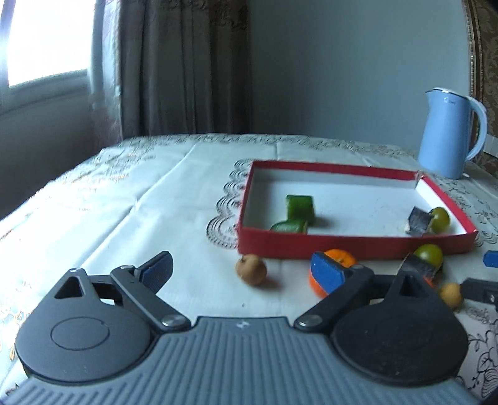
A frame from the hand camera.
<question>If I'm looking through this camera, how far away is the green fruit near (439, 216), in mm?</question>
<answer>It's roughly 227 mm from the lens.</answer>
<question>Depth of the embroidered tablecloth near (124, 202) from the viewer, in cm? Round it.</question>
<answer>Estimated at 32 cm.</answer>
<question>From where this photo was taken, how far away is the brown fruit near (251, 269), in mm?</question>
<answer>That's 182 mm.</answer>
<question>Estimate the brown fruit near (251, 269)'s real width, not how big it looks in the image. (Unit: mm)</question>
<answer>I'd put it at 29 mm.</answer>
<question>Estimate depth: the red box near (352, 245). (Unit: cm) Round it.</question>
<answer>It's roughly 20 cm from the lens.</answer>
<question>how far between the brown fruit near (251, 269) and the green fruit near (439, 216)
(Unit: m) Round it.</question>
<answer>The distance is about 0.26 m.</answer>
